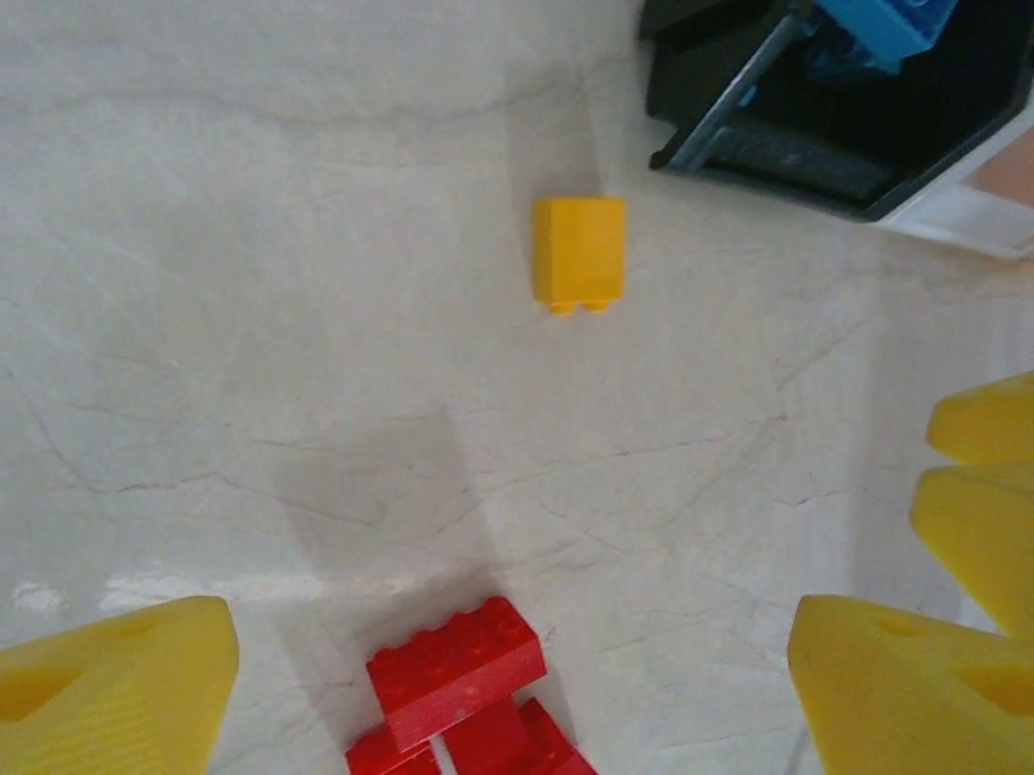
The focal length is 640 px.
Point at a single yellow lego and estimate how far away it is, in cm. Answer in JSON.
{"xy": [579, 252], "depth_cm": 23.4}
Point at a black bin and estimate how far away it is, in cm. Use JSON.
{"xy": [840, 154], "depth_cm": 23.8}
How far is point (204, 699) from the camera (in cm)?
8.5
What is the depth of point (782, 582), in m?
0.349
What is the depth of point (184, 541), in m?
0.213
